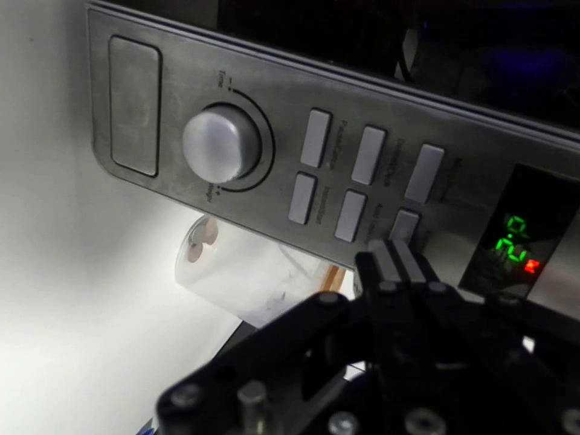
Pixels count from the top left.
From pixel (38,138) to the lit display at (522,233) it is two hundred twenty-two millimetres.
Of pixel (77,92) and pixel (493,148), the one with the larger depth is pixel (77,92).
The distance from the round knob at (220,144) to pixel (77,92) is one hundred millimetres.
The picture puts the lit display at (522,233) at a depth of one hundred sixty millimetres.
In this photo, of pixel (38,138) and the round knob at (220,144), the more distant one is pixel (38,138).
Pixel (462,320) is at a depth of one hundred five millimetres.
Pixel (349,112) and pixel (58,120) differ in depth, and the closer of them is pixel (349,112).
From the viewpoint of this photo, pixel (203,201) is two hundred twenty millimetres away.
